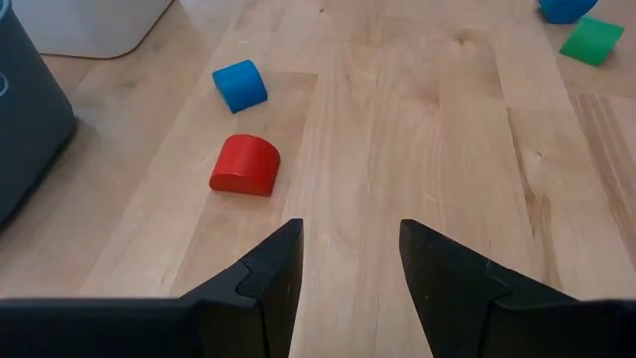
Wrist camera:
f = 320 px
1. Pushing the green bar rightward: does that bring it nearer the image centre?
no
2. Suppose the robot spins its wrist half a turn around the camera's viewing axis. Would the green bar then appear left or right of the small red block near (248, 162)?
left
